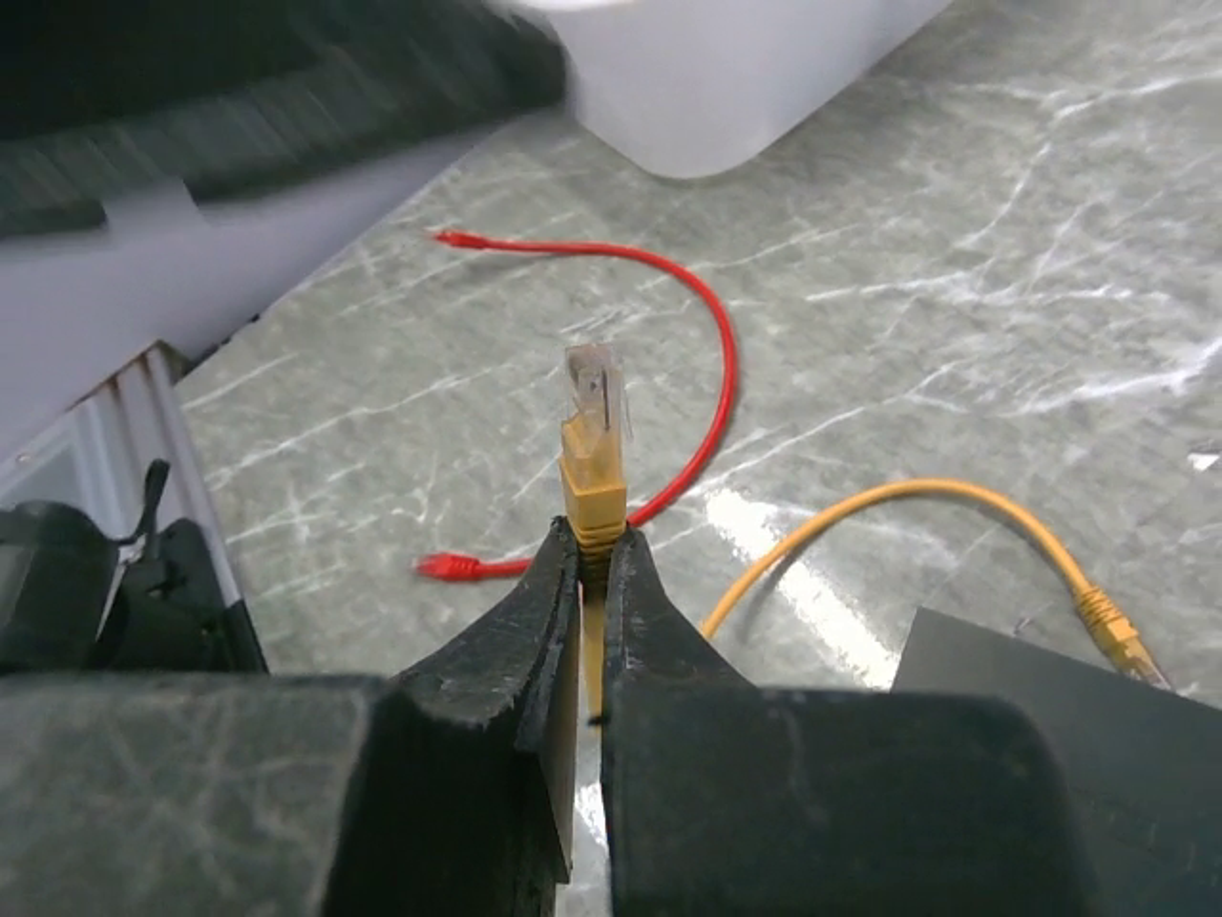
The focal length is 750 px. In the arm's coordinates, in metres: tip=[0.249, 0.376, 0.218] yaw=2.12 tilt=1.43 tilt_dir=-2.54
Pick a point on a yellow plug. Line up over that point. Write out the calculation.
Yellow plug: at (592, 434)
Where the gripper would land: (598, 547)
Gap right in the picture ≈ 0.011 m
Gap up in the picture ≈ 0.008 m
Picture right, in the arm's axes = (cos(yaw), sin(yaw)) = (cos(2.12), sin(2.12)) = (-0.522, 0.853)
Picture up, in the arm's axes = (-sin(yaw), cos(yaw)) = (-0.853, -0.522)
Move = gap right × picture right + gap up × picture up = 0.011 × (-0.522, 0.853) + 0.008 × (-0.853, -0.522) = (-0.013, 0.005) m
Target = tip + move = (0.249, 0.376) + (-0.013, 0.005) = (0.236, 0.381) m
Length of the move = √((-0.013)² + 0.005²) = 0.014 m
Lined up already (within 0.02 m)? 0.014 < 0.02, so yes
